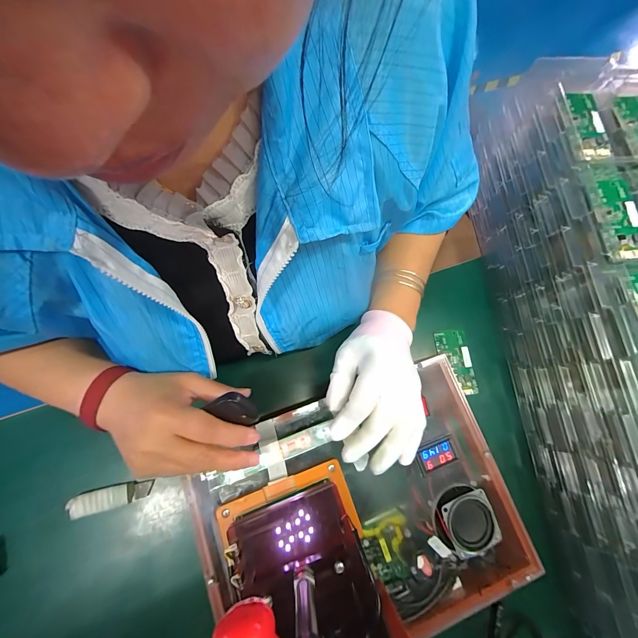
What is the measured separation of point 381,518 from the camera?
1.135 ft

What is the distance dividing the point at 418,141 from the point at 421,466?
0.990ft

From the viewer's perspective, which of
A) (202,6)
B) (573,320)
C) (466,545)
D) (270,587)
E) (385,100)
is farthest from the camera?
(573,320)

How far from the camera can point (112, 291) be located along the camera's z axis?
215 millimetres

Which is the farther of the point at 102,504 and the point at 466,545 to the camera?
the point at 102,504

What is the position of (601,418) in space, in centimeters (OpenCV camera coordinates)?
(29.0, 10.2, 30.8)

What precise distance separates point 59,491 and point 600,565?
65.6 cm

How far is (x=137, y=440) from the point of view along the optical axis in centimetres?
23.3

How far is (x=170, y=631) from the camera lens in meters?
0.349

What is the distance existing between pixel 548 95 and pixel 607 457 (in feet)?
1.343

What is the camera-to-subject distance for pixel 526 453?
1.355ft

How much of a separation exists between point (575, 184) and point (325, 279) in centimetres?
31.5

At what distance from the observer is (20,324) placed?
20.3cm

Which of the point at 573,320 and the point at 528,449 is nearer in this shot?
the point at 573,320

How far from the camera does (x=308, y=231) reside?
19.6 centimetres

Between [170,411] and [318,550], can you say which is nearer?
[170,411]

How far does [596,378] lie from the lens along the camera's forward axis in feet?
1.019

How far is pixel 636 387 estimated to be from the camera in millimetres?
278

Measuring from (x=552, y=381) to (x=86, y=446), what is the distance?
0.665 metres

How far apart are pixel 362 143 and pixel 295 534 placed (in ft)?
1.065

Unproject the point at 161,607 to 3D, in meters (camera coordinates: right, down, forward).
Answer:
(-0.186, 0.340, 0.355)

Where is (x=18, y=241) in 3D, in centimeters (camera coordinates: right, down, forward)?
(-16.8, -4.3, 16.8)

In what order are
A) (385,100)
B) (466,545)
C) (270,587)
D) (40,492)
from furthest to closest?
(40,492)
(466,545)
(270,587)
(385,100)
